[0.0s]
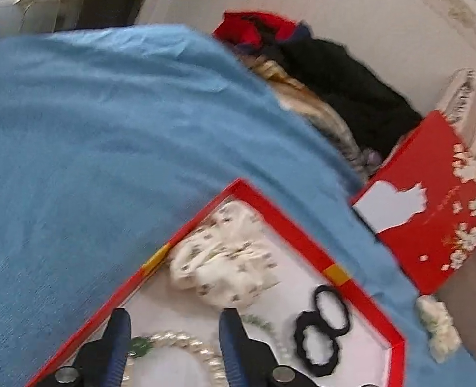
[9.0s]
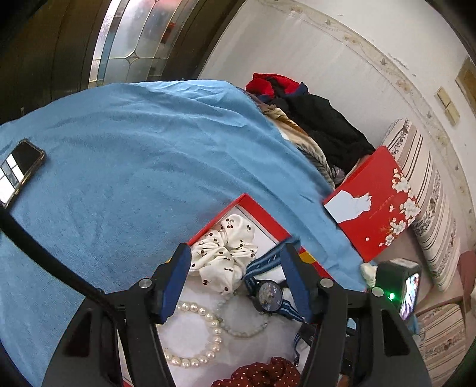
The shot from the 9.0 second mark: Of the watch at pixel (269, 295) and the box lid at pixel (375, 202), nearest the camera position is the watch.
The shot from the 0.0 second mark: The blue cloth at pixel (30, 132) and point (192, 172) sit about 6.0 inches from each other.
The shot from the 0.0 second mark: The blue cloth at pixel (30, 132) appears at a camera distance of 8.1 inches.
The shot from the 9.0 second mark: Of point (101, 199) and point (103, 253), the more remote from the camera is point (101, 199).
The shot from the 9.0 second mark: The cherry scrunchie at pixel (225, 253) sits 6.6 inches from the camera.
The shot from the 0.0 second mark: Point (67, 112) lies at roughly 9.6 inches from the camera.
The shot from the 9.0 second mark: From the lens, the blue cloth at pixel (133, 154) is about 8.3 inches away.
